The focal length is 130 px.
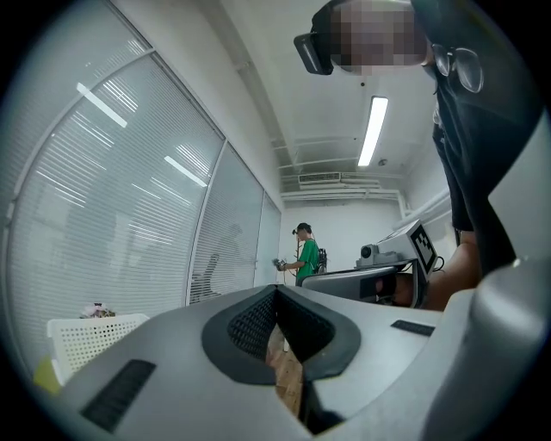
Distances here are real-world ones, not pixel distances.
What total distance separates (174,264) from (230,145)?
50.23 inches

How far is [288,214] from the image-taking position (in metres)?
3.22

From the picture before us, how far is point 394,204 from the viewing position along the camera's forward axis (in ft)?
8.49

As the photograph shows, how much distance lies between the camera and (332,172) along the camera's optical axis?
8.016 ft

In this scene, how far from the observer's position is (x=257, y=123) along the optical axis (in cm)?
190.8

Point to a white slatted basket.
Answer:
(87, 337)

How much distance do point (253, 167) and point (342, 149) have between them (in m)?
1.89

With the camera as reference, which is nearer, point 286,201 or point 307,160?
point 307,160

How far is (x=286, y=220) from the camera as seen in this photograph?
3.15m

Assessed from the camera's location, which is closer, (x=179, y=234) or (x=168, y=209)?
(x=168, y=209)

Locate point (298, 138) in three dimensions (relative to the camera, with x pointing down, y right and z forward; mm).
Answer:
(-1602, 436, 2243)

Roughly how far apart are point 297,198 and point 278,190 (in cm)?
51.6

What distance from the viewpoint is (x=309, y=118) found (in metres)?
1.82

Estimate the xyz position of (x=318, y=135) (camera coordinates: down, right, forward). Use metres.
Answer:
(-1.604, 0.794, 2.117)

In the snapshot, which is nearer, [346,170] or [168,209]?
[168,209]

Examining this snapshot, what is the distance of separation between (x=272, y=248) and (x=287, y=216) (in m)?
1.06

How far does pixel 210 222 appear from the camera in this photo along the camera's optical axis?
3.422 feet

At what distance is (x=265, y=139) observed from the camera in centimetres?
221.2
